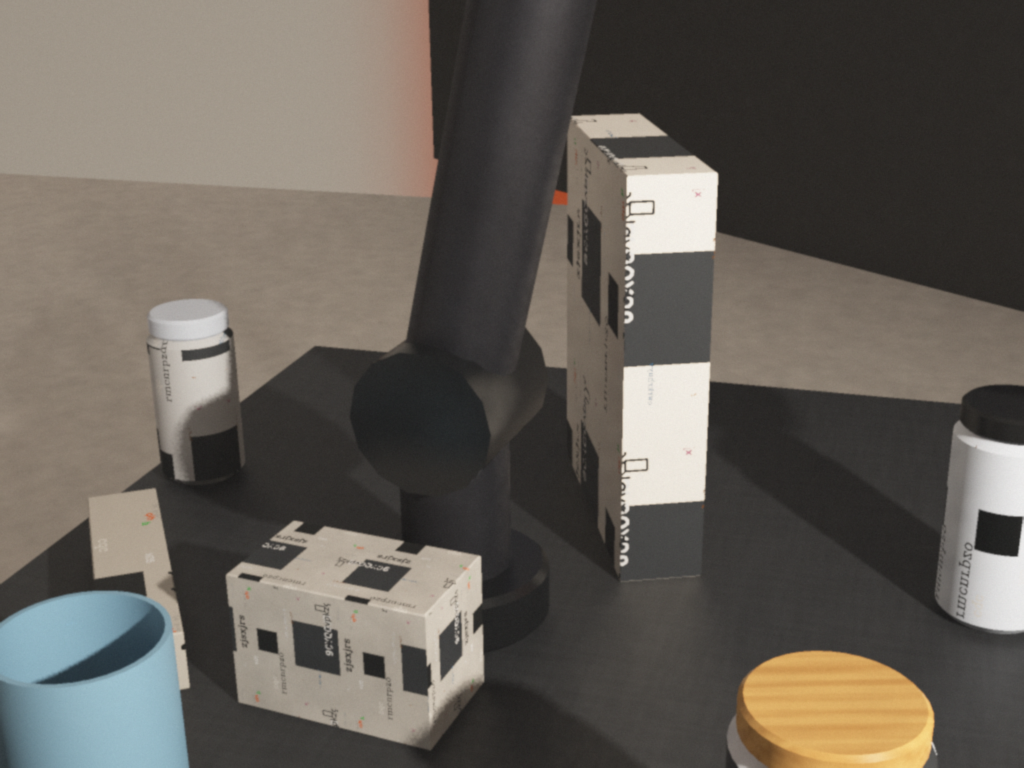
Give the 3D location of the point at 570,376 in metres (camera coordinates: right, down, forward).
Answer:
(0.043, -0.006, 0.998)

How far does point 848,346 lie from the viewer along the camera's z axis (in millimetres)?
3605

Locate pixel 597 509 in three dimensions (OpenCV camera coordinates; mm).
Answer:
(58, 85, 914)

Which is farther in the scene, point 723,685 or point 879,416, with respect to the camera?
point 879,416

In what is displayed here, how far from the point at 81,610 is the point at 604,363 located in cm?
35.8

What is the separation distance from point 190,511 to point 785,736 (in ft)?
1.90

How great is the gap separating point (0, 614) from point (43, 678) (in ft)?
0.61

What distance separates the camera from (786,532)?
0.91 meters

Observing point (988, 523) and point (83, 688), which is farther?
point (988, 523)

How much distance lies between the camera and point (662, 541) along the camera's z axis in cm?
84.0

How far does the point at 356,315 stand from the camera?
12.852 ft

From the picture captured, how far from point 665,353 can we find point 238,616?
0.29 metres

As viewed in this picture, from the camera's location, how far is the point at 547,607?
2.631ft

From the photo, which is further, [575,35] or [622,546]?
[622,546]

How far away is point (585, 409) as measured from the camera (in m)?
0.94

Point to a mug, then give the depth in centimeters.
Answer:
(99,708), 58.6 centimeters

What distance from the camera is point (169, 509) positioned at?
37.52 inches

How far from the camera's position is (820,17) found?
419.5cm
